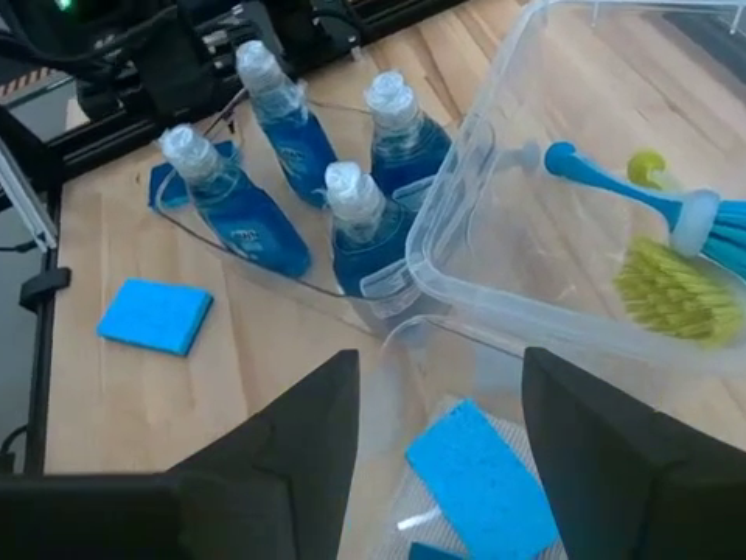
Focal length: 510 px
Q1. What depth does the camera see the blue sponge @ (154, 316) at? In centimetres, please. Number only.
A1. 48.0

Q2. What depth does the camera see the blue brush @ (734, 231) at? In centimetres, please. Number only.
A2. 22.4

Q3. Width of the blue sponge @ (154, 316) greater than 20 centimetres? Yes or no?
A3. no

